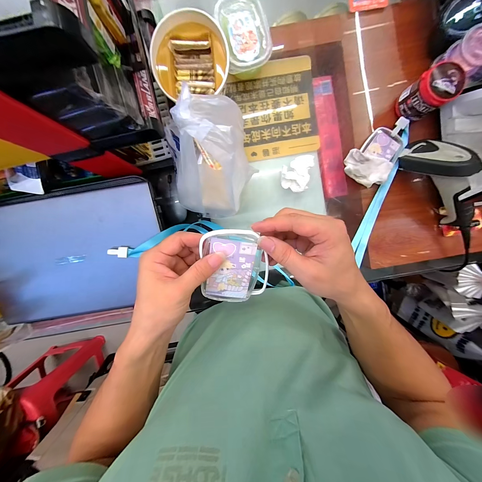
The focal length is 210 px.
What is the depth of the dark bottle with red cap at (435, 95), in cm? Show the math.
Edge pixels: (395, 112), (463, 70)
Physical size ≈ 14.7 cm
Size in the image = √((463 - 395)² + (112 - 70)²) = 80 px
Depth = focal length × physical size / size in the image = 210 × 14.7 / 80 = 38.6 cm
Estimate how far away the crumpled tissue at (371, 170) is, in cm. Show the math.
Edge pixels: (345, 158), (387, 179)
Physical size ≈ 9.4 cm
Size in the image = √((387 - 345)² + (179 - 158)²) = 47 px
Depth = focal length × physical size / size in the image = 210 × 9.4 / 47 = 42.0 cm
